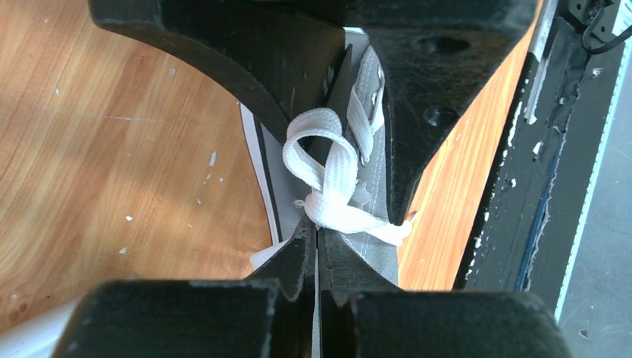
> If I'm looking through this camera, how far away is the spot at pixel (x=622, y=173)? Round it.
13 inches
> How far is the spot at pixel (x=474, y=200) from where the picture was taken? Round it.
11 inches
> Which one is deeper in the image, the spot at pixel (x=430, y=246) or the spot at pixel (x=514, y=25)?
the spot at pixel (x=430, y=246)
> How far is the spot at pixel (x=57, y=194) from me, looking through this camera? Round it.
7 inches
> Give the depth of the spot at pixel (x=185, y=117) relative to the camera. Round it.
8 inches
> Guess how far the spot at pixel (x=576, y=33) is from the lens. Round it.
12 inches
